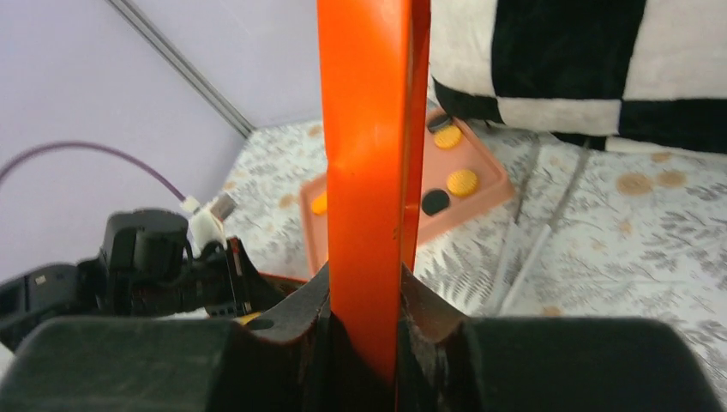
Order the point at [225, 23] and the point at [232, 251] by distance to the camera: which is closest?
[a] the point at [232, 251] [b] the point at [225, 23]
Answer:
a
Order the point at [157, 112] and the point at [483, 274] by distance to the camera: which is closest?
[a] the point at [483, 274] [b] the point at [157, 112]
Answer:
a
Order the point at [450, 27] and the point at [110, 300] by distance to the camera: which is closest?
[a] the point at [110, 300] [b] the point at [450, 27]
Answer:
a
